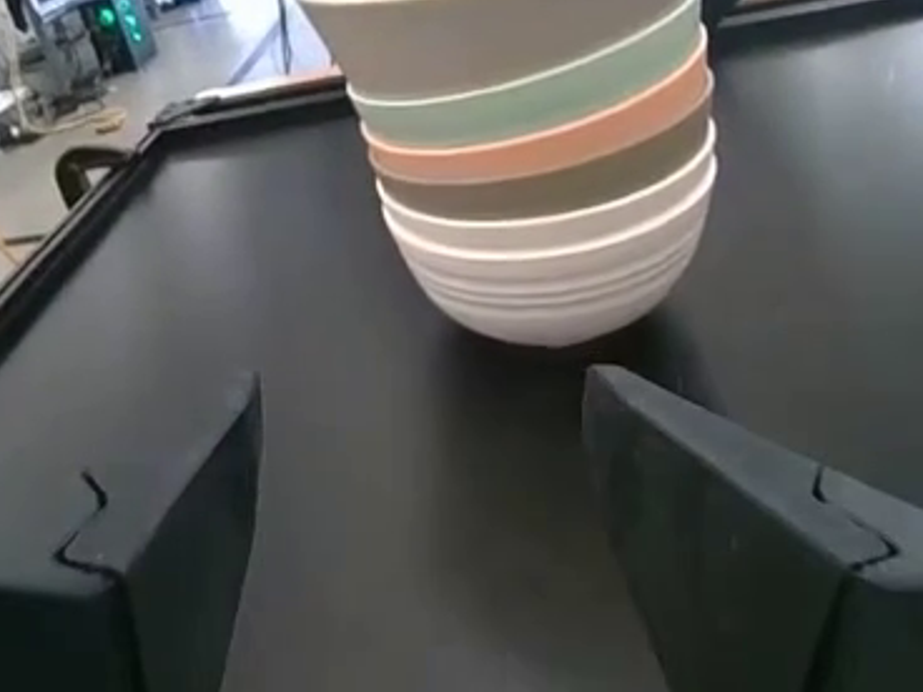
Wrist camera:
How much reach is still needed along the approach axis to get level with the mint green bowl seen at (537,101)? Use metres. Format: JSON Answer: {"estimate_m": 0.203}
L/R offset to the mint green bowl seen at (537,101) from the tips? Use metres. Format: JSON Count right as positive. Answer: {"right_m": 0.057}
